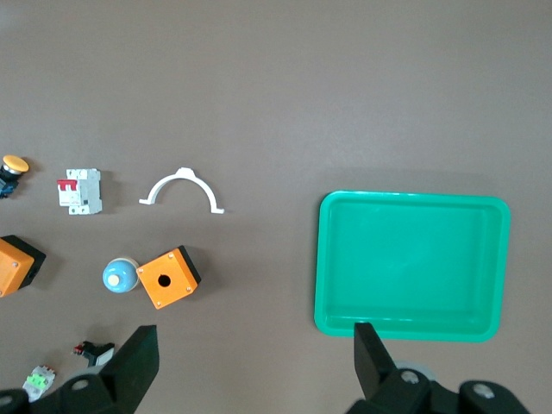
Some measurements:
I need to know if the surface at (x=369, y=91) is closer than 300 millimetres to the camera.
No.
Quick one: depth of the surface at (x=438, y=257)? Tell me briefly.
About 610 millimetres.
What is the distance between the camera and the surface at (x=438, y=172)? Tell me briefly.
597 millimetres.
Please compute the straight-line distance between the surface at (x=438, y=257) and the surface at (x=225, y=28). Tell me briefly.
About 561 millimetres apart.
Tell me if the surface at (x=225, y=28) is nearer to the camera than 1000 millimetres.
Yes.
